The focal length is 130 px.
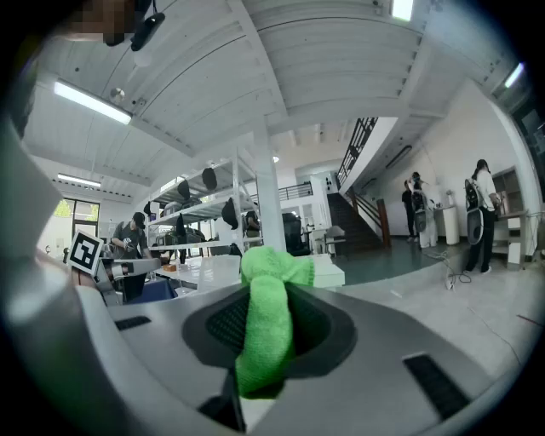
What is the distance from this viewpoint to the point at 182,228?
1272 millimetres

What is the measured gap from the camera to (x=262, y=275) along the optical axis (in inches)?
3.77

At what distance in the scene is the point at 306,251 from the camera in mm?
1811

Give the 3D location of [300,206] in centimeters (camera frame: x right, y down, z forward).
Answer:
(127.5, -59.4, 645.7)

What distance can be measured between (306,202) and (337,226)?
3.616m

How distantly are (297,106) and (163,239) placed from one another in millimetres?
2969

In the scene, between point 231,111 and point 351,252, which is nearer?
point 231,111

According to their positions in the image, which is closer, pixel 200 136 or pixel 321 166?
pixel 200 136

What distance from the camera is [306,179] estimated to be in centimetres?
671.1

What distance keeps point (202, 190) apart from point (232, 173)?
2.087 ft

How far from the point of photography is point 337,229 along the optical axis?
9.497ft

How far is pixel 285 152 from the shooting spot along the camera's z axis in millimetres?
6490

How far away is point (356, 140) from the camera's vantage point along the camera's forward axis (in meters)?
3.530

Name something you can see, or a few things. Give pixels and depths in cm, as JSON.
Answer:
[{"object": "cloth", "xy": [268, 319], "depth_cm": 7.3}]

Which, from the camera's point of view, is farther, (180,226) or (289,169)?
(289,169)

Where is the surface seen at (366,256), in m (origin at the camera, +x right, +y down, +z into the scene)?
(2.061, 0.876, 2.463)

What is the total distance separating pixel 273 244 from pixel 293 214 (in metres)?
1.038

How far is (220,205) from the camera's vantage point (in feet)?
4.153
